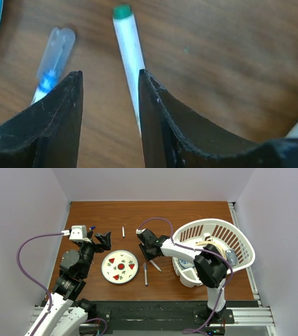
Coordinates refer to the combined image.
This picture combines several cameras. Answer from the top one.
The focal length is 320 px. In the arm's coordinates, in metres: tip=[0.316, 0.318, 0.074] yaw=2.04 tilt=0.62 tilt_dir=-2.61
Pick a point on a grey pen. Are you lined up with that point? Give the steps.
Grey pen: pixel (56, 53)
Spot straight below the gripper: (113, 41)
Gap right in the image ≈ -0.038 m
Gap up in the image ≈ -0.008 m
Image right, in the arm's axes = (cos(yaw), sin(yaw)) = (cos(2.04), sin(2.04)) = (-0.452, 0.892)
Image up, in the arm's axes = (-sin(yaw), cos(yaw)) = (-0.892, -0.452)
Move = gap right * image right + gap up * image up = -0.038 * (-0.452, 0.892) + (-0.008) * (-0.892, -0.452) = (0.024, -0.030) m
Target = tip + move = (0.316, 0.318) + (0.024, -0.030) = (0.340, 0.288) m
Length of the move = sqrt(0.024^2 + (-0.030)^2) = 0.038 m
Lined up (within 0.02 m)? 0.038 >= 0.02, so no
